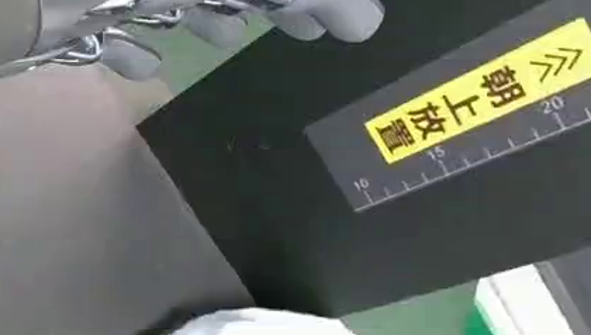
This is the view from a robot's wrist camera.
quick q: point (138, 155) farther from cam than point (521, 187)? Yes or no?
yes
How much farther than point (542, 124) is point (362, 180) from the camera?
4.6 cm
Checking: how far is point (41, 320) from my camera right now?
26.2 cm
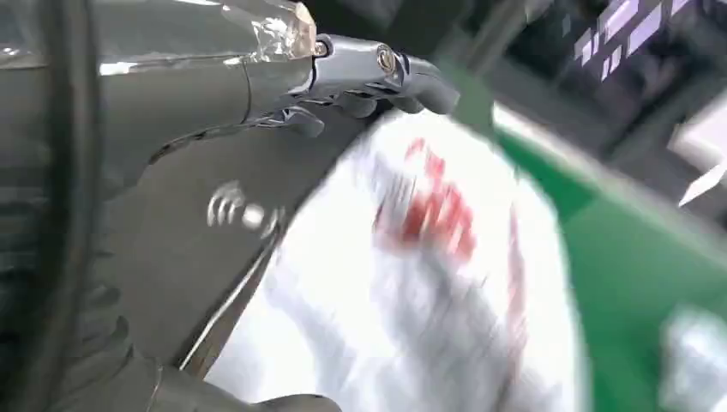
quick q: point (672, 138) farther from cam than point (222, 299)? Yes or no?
yes
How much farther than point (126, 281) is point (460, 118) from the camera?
42.4 cm
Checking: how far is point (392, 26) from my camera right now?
31.4 cm
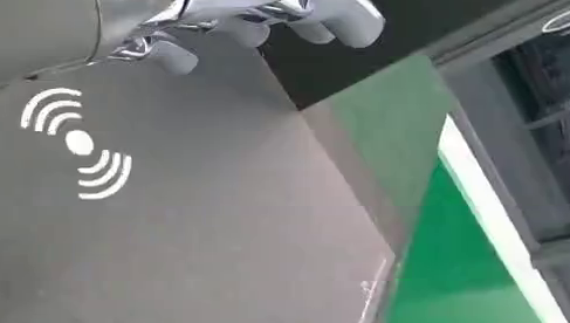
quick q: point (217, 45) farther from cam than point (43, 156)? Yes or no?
yes
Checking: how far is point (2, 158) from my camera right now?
20.5 cm
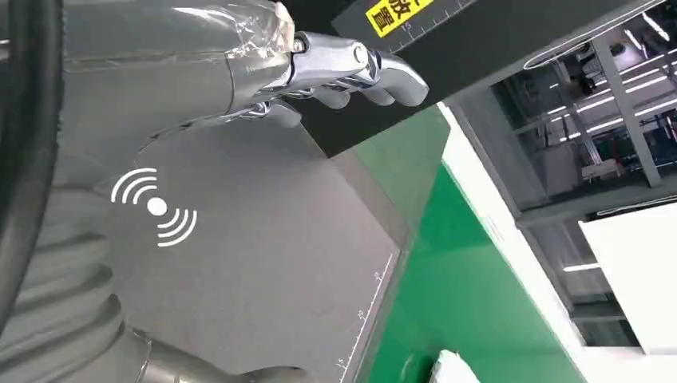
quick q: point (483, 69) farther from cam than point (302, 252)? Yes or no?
no
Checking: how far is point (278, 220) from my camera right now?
31.4 cm
